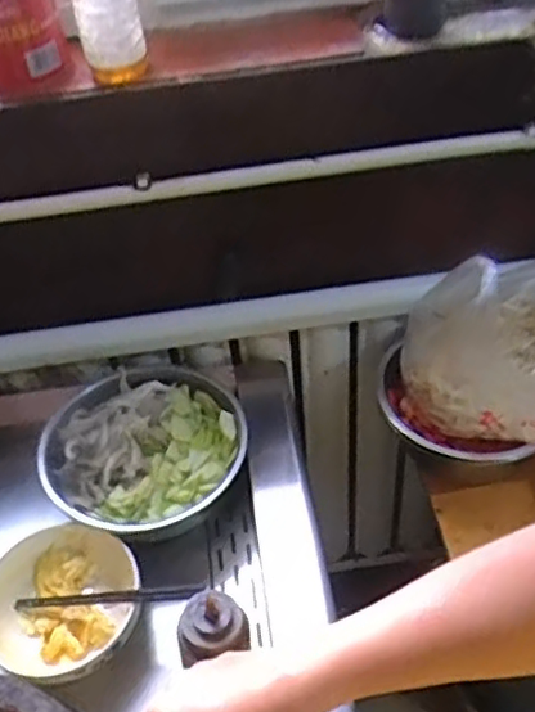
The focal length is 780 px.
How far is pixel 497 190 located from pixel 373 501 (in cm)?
60.5

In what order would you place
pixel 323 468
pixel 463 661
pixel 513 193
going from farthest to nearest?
pixel 323 468 → pixel 513 193 → pixel 463 661

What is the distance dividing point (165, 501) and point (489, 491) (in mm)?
403

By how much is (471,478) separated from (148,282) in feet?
1.580

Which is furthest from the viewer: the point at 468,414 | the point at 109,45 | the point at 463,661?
the point at 468,414

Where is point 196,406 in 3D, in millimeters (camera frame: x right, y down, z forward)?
(-90, 64, 975)

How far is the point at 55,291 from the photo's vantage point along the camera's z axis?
3.245ft

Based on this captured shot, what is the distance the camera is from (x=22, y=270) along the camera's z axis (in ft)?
3.189

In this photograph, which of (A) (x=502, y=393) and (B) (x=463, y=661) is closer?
(B) (x=463, y=661)

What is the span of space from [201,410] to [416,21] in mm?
506

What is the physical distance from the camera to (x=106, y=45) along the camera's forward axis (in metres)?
0.793

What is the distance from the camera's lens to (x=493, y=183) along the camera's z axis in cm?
101.1

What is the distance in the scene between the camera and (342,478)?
4.288 feet

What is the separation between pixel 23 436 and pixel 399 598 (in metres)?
0.714

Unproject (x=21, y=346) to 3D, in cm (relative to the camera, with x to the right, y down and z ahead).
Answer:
(-32.1, -1.2, 101.2)

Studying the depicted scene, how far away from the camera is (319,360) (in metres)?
1.093

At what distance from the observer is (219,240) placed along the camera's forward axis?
3.290ft

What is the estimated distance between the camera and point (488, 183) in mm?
1008

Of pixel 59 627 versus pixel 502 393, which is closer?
pixel 59 627

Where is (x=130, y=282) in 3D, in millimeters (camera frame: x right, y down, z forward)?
(-175, -94, 997)

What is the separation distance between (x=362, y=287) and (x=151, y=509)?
41.1 cm

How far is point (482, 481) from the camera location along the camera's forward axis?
97.4 cm
